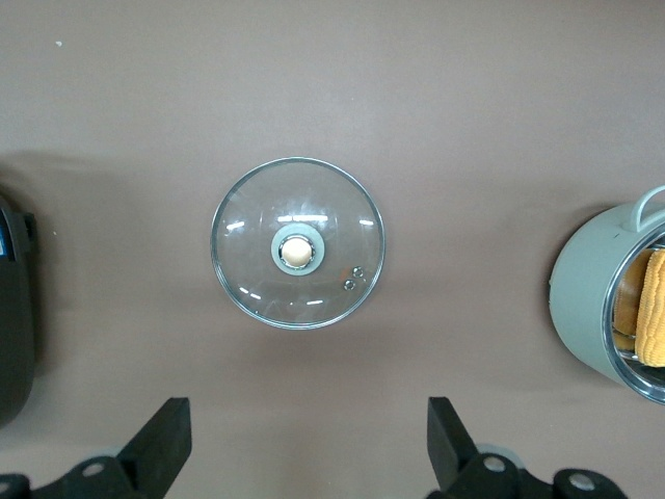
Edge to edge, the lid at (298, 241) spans 23.8 centimetres.
